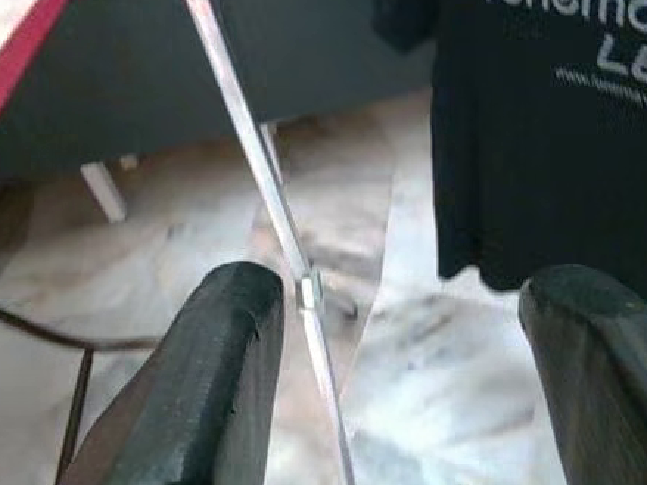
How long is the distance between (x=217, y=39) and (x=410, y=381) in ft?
2.13

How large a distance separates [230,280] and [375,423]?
90.5 cm

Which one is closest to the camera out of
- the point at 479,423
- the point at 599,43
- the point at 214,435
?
the point at 214,435

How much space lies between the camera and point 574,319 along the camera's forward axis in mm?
78

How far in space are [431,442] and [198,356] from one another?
0.90 metres

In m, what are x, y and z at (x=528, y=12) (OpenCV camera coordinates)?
(0.195, -0.219, 0.562)

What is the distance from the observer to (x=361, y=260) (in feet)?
4.01

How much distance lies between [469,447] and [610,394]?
88.7 cm

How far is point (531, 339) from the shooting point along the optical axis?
0.10m

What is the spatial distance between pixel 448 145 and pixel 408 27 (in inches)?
5.92

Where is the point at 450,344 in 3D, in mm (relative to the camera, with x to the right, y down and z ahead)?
(219, 175, 1027)

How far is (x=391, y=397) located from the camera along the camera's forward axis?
973 millimetres

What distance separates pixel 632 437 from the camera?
62 millimetres

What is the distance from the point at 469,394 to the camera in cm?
94.8

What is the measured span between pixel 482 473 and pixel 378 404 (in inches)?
7.78

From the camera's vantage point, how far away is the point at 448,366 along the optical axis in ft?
3.26

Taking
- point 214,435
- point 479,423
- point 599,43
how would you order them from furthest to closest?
point 479,423 > point 599,43 > point 214,435

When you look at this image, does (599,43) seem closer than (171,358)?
No

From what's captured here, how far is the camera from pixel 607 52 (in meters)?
0.52

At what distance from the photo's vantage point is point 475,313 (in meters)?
1.07

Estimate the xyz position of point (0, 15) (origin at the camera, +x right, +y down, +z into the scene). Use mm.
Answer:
(-239, -168, 464)

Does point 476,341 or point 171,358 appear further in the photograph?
point 476,341

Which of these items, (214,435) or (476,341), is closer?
(214,435)
